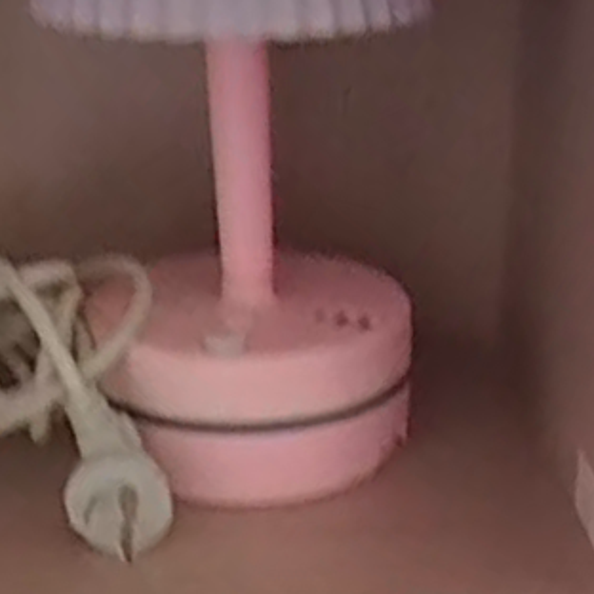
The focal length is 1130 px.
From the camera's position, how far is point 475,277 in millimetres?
572

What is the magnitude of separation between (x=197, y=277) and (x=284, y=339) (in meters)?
0.075

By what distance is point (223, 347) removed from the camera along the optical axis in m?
0.397

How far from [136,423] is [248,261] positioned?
0.256 ft

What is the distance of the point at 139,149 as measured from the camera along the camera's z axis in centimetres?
56.1

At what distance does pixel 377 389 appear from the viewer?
1.331 feet

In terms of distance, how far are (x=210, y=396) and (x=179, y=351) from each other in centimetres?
1.9

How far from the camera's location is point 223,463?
39.8 centimetres

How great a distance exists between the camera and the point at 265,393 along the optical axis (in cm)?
39.2

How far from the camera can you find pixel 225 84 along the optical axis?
1.354ft

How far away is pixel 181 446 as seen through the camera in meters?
0.399

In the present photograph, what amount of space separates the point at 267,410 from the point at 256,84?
0.384 feet

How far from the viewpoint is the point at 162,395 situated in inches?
15.67

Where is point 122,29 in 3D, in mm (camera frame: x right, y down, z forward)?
(-52, -81, 355)

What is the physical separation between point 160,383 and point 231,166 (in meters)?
0.087

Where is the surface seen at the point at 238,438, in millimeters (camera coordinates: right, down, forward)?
(-20, 50, 395)

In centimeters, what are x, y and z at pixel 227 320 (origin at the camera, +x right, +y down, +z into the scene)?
(-2.5, 0.9, 42.3)
